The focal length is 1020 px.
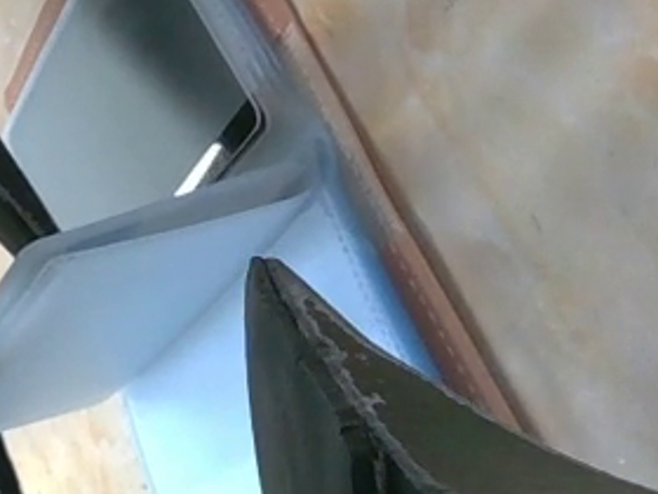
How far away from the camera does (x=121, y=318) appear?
0.180 metres

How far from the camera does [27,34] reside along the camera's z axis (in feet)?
0.864

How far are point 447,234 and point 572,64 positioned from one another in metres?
0.035

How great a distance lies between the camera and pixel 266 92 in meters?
0.178

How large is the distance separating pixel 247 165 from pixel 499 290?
5.2 cm

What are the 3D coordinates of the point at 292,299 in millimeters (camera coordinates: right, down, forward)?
(-5, 6, 126)

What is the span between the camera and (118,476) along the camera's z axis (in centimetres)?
26.5

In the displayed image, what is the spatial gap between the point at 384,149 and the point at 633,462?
5.9 cm

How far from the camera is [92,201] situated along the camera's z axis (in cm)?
24.1

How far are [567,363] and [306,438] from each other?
0.202ft

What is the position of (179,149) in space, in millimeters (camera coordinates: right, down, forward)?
(-31, -20, 204)

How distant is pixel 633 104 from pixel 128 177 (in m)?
0.120

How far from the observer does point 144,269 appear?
16.5 centimetres

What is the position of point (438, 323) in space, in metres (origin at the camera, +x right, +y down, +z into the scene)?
(0.016, 0.012, 0.169)

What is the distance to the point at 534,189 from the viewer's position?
15.2cm

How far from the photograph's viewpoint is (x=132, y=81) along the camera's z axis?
0.691 feet

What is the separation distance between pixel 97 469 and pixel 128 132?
4.03 inches

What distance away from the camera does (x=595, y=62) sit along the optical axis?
0.461 feet
